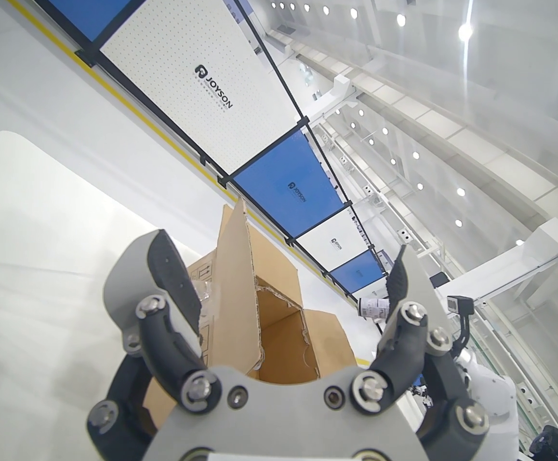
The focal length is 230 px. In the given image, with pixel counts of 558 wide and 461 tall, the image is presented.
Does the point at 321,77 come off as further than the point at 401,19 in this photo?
Yes

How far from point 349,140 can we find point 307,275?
8954 mm

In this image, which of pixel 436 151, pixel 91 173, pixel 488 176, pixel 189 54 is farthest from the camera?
pixel 436 151

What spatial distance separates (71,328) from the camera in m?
0.293

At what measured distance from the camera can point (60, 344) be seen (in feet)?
0.896

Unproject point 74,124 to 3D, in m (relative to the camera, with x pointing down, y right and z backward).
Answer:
(-0.578, -1.118, -1.232)

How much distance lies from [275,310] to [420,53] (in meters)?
10.323

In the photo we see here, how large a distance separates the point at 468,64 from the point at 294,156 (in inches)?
299.95

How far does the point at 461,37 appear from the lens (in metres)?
5.871

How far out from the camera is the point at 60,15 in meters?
1.388

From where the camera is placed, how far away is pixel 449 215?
8.238 metres

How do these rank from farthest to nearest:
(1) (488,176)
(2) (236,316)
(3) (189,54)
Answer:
(1) (488,176) > (3) (189,54) > (2) (236,316)

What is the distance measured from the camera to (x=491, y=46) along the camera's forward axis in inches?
208.77

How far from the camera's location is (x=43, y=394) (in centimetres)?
23.3

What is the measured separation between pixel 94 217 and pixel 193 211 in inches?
56.61

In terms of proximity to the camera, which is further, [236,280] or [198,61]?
[198,61]

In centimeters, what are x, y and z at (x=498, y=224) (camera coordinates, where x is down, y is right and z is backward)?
(-18.2, 672.3, -650.5)

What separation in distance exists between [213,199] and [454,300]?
2.028 metres

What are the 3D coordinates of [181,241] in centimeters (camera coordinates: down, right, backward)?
(6.8, -62.5, -149.3)

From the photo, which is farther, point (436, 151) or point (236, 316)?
point (436, 151)

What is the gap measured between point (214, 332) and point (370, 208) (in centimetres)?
981.7

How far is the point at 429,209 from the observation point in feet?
28.633

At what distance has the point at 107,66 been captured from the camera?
165.8cm
